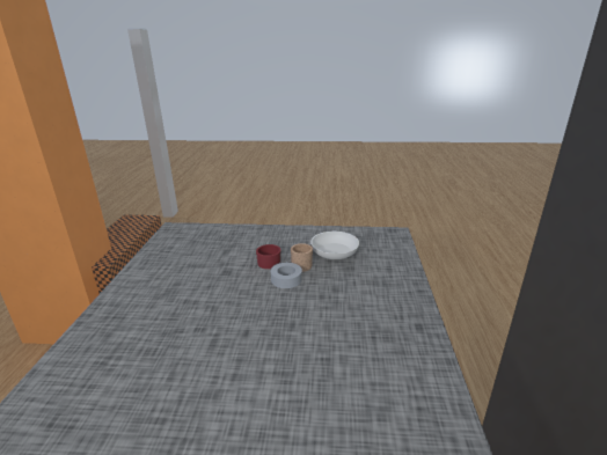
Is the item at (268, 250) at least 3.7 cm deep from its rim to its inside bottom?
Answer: nope
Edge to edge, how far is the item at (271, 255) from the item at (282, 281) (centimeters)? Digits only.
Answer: 1.7
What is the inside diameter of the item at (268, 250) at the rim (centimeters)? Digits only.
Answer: 4.0
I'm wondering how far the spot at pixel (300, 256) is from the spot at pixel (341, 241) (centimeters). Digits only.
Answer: 13.1
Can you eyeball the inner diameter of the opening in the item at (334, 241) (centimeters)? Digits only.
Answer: 9.0
